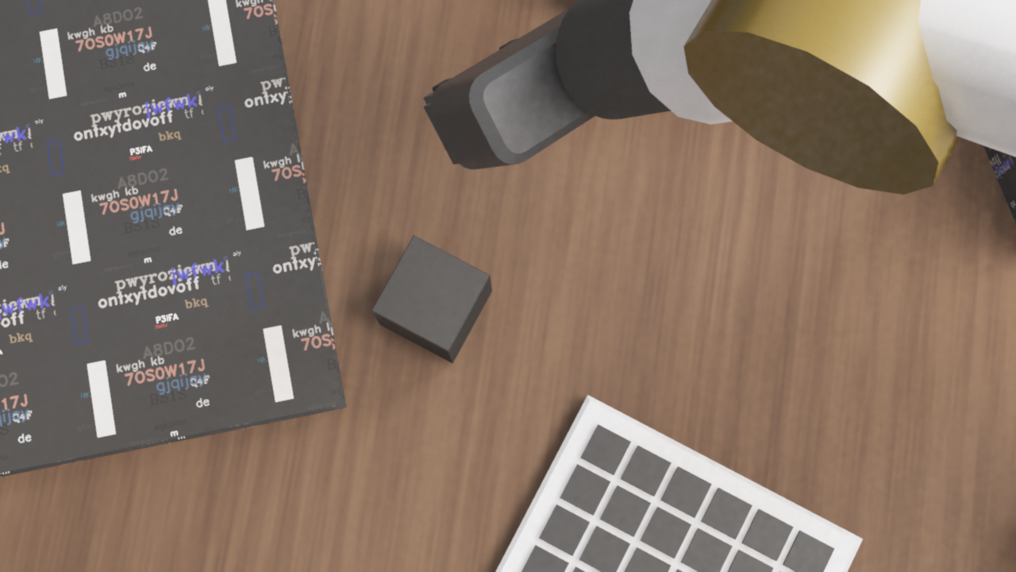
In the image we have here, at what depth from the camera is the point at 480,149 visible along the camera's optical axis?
1.443ft

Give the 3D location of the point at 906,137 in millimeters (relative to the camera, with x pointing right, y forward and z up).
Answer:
(89, 317, 33)

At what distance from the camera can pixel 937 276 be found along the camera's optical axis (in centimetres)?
62.7

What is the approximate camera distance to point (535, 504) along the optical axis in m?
0.596

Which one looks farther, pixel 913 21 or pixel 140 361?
pixel 140 361

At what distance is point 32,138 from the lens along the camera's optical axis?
0.630 meters

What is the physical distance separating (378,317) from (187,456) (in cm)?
10.5

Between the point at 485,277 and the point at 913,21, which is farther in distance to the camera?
the point at 485,277

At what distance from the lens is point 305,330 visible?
0.612 meters

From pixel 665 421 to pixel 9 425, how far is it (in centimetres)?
28.3

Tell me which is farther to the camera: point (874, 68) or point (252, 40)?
point (252, 40)

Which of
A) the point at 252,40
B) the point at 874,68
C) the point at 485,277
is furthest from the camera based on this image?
the point at 252,40

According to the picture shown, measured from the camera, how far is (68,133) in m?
0.630

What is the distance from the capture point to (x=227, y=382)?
1.994 ft

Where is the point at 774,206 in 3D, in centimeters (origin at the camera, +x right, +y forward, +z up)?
(12.0, 63.4, 3.5)

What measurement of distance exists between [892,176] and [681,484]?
0.276 metres

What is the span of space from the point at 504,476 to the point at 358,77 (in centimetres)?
19.4

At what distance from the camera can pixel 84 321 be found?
0.614 meters

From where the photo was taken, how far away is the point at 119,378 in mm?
609

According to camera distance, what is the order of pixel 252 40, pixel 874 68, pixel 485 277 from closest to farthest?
1. pixel 874 68
2. pixel 485 277
3. pixel 252 40

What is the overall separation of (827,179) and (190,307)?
0.289 metres

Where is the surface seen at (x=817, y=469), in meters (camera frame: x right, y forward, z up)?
(0.134, 0.611, -0.079)

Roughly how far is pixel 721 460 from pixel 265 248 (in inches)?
8.63
